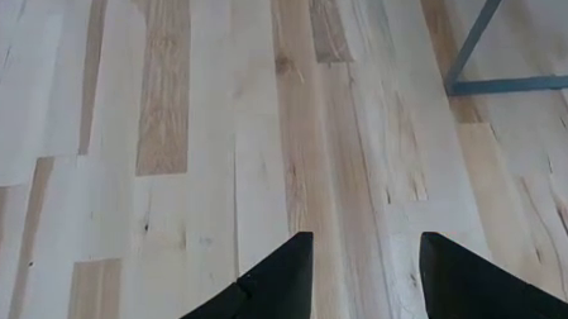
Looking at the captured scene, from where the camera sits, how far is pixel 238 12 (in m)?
0.47

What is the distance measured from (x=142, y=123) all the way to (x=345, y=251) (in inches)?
8.95

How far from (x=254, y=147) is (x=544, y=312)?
1.134ft

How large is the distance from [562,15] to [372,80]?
0.26 m

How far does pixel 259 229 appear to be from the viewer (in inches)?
14.13

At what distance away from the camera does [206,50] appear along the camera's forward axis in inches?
17.66

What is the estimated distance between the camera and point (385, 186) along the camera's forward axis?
1.226ft

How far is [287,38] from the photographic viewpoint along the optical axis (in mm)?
454

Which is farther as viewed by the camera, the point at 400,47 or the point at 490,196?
the point at 400,47

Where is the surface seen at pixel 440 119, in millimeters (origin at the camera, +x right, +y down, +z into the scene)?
(160, -41, 404)

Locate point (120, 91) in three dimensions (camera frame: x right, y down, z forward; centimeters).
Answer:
(-15.9, -6.6, 42.6)

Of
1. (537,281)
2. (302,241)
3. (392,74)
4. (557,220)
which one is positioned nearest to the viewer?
(302,241)

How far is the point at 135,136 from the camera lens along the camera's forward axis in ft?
1.32

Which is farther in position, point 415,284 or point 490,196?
point 490,196

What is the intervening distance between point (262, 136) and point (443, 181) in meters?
0.18

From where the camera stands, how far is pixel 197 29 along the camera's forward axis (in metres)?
0.46

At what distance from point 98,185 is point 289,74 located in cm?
21.0

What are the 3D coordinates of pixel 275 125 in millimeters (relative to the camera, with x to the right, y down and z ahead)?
(-7, -32, 405)

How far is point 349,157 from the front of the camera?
1.273ft

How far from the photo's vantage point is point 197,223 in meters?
0.36

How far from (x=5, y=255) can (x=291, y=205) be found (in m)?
0.24

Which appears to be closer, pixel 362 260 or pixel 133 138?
pixel 362 260

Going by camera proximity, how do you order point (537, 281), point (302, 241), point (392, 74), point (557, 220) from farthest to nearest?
1. point (392, 74)
2. point (557, 220)
3. point (537, 281)
4. point (302, 241)
